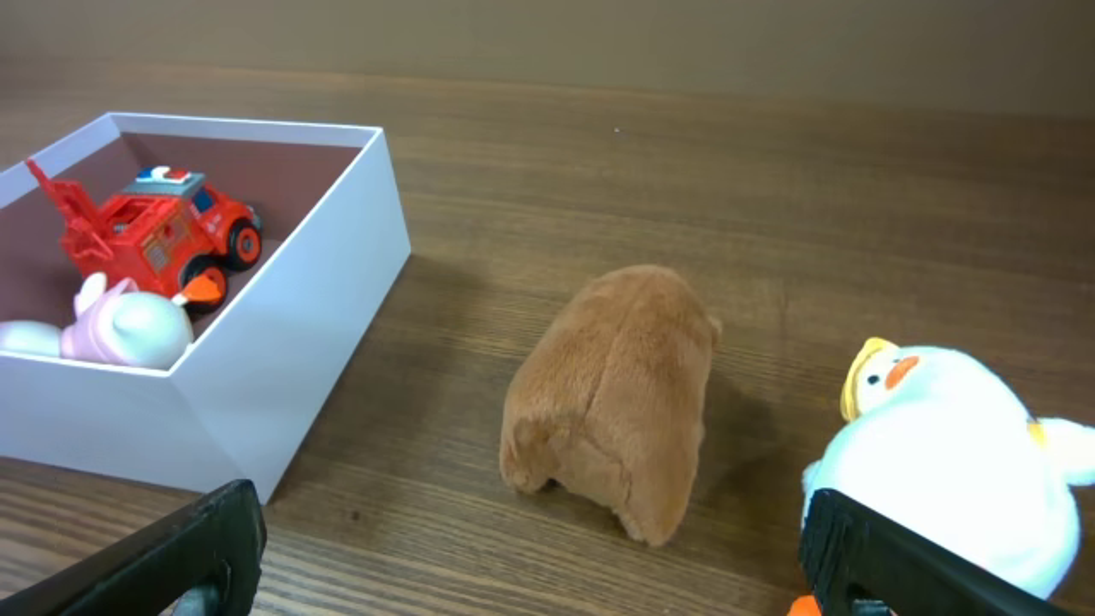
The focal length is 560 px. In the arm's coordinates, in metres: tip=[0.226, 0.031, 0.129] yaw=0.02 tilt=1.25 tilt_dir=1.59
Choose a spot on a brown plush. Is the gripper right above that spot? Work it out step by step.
Brown plush: pixel (603, 425)
Spot straight below the gripper: below the picture
Gap right in the picture ≈ 0.020 m
Gap up in the picture ≈ 0.070 m
Picture right, in the arm's axes = (cos(yaw), sin(yaw)) = (cos(0.02), sin(0.02)) = (1.000, 0.020)
Picture up, in the arm's axes = (-sin(yaw), cos(yaw)) = (-0.020, 1.000)
Move = gap right * picture right + gap up * picture up = 0.020 * (1.000, 0.020) + 0.070 * (-0.020, 1.000) = (0.019, 0.070) m
Target = tip + move = (0.226, 0.031) + (0.019, 0.070) = (0.245, 0.101) m
Distance to move = sqrt(0.019^2 + 0.070^2) = 0.073 m
Lined up (within 0.02 m)? 0.073 >= 0.02, so no
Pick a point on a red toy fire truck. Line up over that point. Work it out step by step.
Red toy fire truck: pixel (168, 230)
Spot straight below the gripper: below the picture
Gap right in the picture ≈ -0.212 m
Gap up in the picture ≈ 0.209 m
Picture right, in the arm's axes = (cos(yaw), sin(yaw)) = (cos(0.02), sin(0.02)) = (1.000, 0.020)
Picture up, in the arm's axes = (-sin(yaw), cos(yaw)) = (-0.020, 1.000)
Move = gap right * picture right + gap up * picture up = -0.212 * (1.000, 0.020) + 0.209 * (-0.020, 1.000) = (-0.216, 0.205) m
Target = tip + move = (0.226, 0.031) + (-0.216, 0.205) = (0.010, 0.236) m
Distance to move = sqrt((-0.216)^2 + 0.205^2) = 0.298 m
Lined up to begin with (within 0.02 m)? 0.298 >= 0.02, so no
